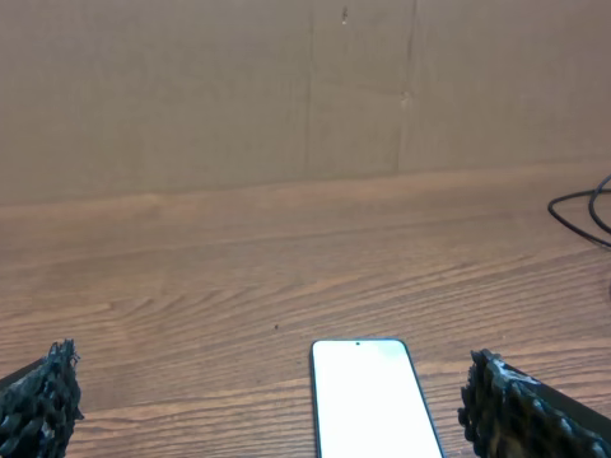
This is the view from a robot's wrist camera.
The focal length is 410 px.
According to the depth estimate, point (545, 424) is 74mm from the camera.
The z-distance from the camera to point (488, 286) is 416mm.
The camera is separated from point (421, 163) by 680mm.
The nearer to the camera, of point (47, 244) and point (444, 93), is point (47, 244).
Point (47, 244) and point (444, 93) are 585mm apart.
